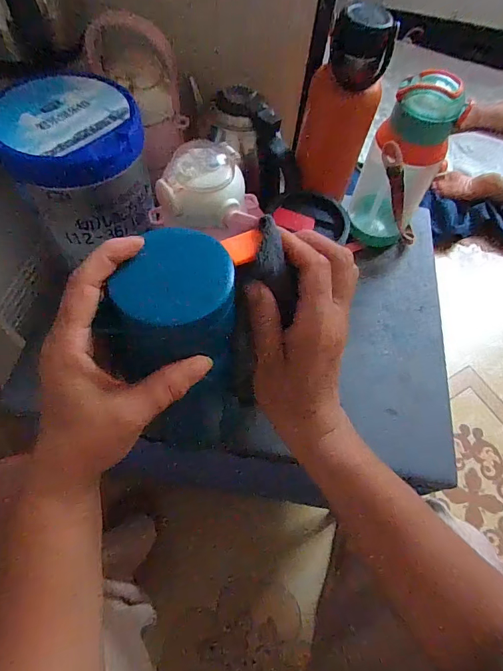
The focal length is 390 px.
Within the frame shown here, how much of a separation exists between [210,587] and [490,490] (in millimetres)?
640

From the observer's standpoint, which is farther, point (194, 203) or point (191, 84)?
point (191, 84)

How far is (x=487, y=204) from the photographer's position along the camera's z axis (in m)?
1.247

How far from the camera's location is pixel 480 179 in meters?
1.235

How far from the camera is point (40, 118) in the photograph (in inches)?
12.96

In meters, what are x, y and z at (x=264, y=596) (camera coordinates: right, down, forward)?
(0.025, 0.504, 0.745)

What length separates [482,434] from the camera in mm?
913

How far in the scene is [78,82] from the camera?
358 millimetres

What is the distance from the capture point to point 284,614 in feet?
2.403

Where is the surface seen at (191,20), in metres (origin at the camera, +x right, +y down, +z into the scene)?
(-0.071, -0.373, 0.457)

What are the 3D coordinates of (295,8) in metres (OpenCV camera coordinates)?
(0.049, -0.364, 0.431)

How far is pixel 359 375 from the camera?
437 millimetres

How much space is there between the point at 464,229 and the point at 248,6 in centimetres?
105.5

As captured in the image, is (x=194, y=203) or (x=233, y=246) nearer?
(x=233, y=246)

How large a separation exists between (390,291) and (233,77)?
1.106 feet

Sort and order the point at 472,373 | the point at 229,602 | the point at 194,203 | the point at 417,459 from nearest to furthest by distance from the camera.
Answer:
1. the point at 194,203
2. the point at 417,459
3. the point at 229,602
4. the point at 472,373

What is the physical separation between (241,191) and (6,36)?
11.62 inches

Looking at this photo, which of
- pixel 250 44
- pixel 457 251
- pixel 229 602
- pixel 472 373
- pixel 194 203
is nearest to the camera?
pixel 194 203

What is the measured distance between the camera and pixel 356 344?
1.484ft

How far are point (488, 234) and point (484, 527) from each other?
88.9 cm

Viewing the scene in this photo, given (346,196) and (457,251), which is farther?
(457,251)

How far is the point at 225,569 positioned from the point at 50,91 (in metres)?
0.802

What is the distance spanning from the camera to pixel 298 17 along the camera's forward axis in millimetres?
434
